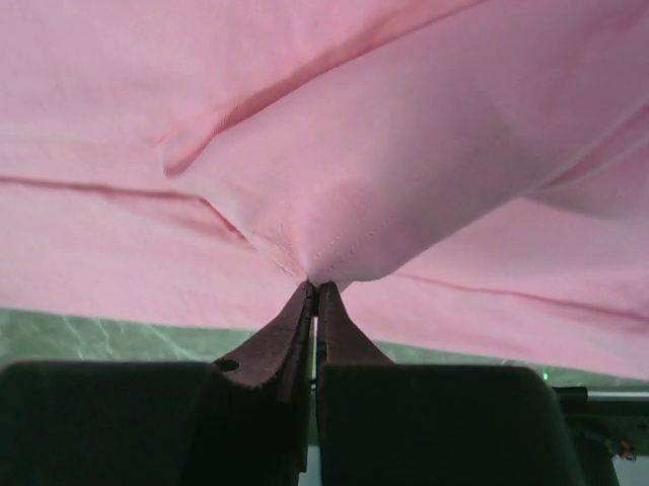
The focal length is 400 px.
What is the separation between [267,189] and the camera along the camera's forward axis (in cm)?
15.4

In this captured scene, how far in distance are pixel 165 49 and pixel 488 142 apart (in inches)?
4.49

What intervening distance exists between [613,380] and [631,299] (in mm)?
90

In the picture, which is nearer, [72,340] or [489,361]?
[489,361]

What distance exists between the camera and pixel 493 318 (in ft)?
0.700

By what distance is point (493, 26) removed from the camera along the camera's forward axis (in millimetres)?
108

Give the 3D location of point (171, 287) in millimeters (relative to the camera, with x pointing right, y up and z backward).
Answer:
(-98, -28, -242)

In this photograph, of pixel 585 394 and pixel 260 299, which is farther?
pixel 585 394

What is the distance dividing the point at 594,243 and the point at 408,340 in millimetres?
110

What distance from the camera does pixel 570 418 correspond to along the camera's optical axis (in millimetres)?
263

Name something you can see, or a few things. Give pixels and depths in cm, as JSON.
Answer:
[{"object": "pink t-shirt", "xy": [406, 132], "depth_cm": 13.1}]

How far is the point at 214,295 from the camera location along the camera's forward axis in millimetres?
242

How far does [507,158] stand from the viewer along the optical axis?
0.425ft

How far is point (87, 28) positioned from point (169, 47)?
0.096 ft

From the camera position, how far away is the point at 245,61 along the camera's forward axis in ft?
0.446

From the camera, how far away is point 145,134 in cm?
16.4

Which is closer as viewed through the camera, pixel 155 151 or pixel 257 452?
pixel 257 452

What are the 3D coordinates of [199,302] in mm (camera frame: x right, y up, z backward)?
(-84, -39, -250)
